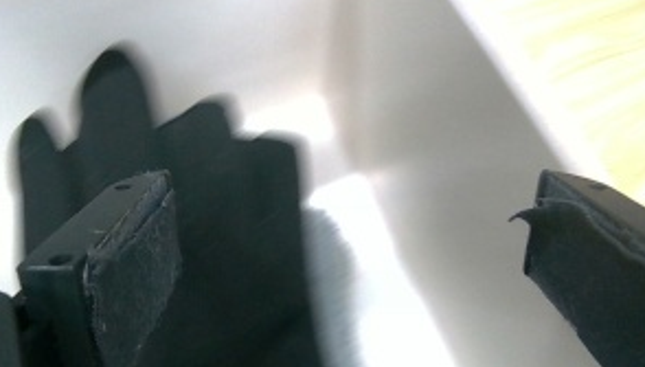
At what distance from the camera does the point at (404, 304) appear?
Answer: 9.7in
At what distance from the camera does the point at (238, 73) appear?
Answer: 10.6in
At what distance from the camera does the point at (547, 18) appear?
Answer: 14.1in
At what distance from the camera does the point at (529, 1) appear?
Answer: 14.4in
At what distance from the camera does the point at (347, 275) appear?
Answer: 9.9in
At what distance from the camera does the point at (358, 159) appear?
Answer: 10.9in
